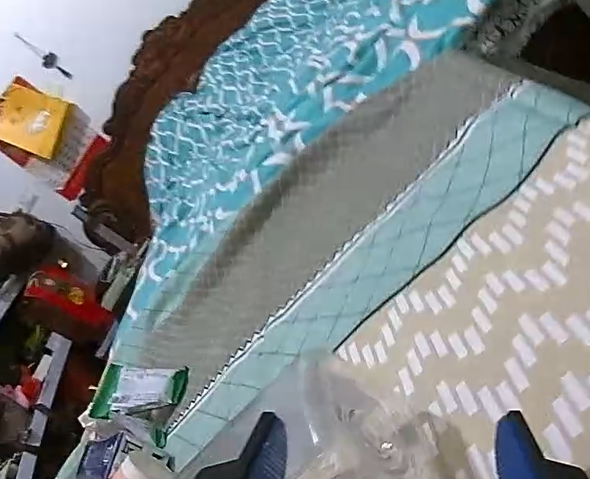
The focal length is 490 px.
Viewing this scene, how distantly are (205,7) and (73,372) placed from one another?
177.9 cm

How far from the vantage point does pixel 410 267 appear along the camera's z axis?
24.9 cm

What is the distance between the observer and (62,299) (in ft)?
6.881

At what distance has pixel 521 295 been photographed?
173 millimetres

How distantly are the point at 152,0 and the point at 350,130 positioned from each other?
83.80 inches

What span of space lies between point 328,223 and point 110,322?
2008mm

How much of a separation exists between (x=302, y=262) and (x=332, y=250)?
0.041m

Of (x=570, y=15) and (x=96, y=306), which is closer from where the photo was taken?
(x=570, y=15)

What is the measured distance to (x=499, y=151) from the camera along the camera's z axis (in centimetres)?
24.8

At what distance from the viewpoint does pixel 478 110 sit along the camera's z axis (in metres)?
0.301

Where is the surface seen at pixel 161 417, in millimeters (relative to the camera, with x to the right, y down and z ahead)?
(-128, 157, 416)

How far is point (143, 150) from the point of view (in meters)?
2.269

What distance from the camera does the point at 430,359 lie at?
19.2 centimetres

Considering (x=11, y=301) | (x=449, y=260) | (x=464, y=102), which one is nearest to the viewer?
(x=449, y=260)

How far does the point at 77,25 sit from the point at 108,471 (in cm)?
238.1

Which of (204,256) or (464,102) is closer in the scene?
(464,102)

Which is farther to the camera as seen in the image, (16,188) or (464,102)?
(16,188)

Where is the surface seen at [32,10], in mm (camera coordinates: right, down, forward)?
(-1378, -1191, 2027)

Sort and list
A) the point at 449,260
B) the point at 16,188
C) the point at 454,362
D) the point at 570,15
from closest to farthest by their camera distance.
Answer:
1. the point at 454,362
2. the point at 449,260
3. the point at 570,15
4. the point at 16,188

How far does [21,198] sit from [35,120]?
0.409 metres

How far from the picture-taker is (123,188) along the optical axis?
7.595 ft

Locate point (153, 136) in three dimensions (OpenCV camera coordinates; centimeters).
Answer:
(-63.7, -46.4, 208.4)

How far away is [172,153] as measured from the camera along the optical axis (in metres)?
1.992
